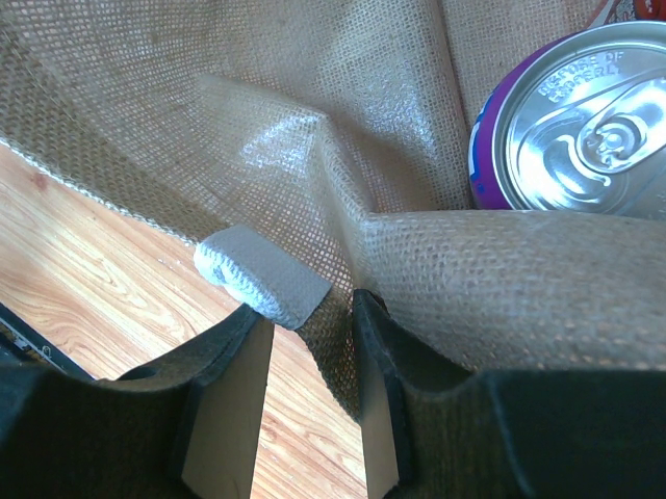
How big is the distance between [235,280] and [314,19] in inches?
6.30

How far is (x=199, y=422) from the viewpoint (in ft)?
0.210

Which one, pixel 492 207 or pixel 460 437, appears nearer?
pixel 460 437

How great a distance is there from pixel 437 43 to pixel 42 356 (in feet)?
1.221

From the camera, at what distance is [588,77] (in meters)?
0.096

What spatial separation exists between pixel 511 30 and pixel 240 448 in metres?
0.213

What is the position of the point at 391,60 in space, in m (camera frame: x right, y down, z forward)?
(0.031, -0.093, 0.201)

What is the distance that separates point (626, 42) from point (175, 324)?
28.1 cm

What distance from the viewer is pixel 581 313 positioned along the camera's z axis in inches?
2.75

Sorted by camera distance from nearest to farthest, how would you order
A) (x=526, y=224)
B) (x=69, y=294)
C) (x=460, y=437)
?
1. (x=460, y=437)
2. (x=526, y=224)
3. (x=69, y=294)

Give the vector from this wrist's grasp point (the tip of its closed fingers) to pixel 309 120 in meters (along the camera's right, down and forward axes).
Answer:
(-0.001, -0.068, 0.006)

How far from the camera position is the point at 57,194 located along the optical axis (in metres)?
0.307

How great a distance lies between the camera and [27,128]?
10.8cm

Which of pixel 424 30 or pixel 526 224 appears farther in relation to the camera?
pixel 424 30

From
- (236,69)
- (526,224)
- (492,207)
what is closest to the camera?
(526,224)

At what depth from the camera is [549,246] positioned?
8.0 centimetres

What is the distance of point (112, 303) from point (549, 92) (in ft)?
1.005

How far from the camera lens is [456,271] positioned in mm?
88

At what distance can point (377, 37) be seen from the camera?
7.93 inches

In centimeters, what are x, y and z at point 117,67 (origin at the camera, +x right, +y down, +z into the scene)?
(-7.8, -6.6, 14.6)

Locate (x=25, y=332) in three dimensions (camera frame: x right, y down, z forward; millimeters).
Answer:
(-254, 71, 333)

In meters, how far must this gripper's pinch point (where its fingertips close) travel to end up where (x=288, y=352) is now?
0.121

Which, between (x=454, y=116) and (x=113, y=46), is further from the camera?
(x=454, y=116)

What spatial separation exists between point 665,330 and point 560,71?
0.066m

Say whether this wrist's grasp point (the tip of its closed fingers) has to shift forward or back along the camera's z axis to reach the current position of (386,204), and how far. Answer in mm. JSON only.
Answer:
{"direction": "forward", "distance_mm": 47}

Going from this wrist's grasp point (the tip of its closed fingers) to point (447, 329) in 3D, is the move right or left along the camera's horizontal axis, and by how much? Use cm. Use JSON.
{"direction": "right", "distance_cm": 3.3}

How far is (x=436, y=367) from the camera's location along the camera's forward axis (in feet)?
0.256
